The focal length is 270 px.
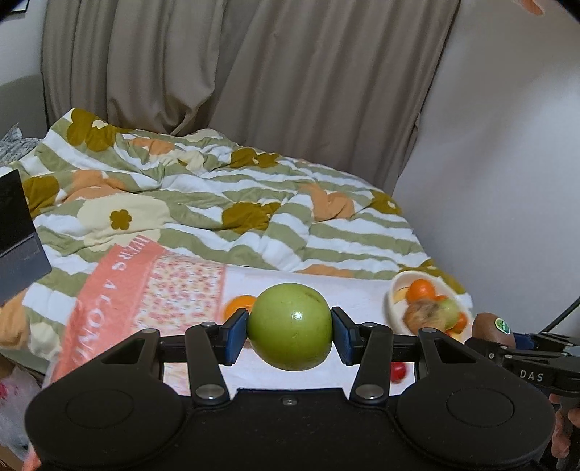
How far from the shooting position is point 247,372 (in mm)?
295

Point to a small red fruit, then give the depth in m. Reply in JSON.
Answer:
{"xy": [397, 371], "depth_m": 0.322}

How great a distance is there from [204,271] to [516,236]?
0.968 meters

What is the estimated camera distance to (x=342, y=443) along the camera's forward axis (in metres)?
0.045

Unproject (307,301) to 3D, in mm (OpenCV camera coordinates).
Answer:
(8, 24, 134)

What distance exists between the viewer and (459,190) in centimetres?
98.8

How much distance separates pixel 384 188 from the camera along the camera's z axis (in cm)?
151.0

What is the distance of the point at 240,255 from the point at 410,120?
1210mm

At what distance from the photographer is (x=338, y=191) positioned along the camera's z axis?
44.36 inches

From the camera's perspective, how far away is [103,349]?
0.819ft

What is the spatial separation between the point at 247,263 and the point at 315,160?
3.440 ft

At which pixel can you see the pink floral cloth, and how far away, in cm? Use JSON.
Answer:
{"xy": [119, 290], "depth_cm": 31.1}

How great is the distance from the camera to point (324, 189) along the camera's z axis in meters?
1.140

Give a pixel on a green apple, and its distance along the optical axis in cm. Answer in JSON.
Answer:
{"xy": [291, 327], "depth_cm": 12.6}

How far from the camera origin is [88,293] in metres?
0.282

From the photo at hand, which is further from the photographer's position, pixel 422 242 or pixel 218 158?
pixel 422 242

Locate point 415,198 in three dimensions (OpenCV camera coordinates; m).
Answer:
(0.650, -0.286, 1.279)

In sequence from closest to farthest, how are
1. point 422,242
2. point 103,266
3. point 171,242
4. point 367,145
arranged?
point 103,266 → point 171,242 → point 422,242 → point 367,145

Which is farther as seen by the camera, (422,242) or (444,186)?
(422,242)
